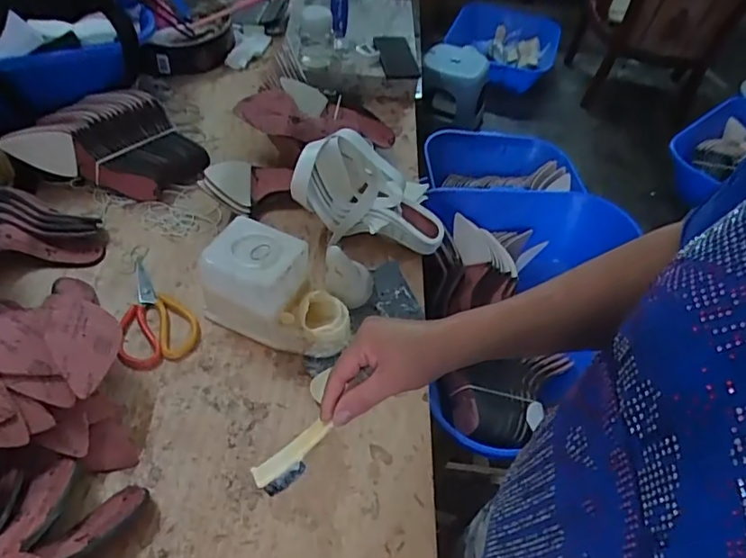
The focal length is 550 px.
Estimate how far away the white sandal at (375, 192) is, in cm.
88.6
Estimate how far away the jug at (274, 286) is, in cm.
75.5
